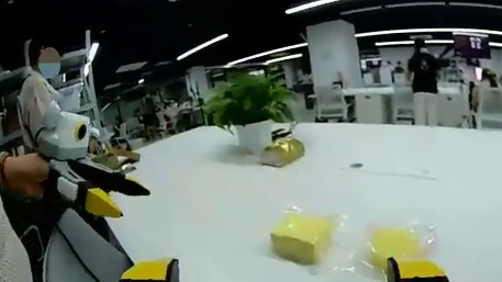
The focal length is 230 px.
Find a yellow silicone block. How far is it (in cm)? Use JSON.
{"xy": [301, 235], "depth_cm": 35.2}
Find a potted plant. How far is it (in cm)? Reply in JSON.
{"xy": [248, 103], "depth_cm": 80.5}
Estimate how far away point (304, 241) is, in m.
0.34
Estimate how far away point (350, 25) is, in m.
4.88
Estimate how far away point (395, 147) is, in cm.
77.6
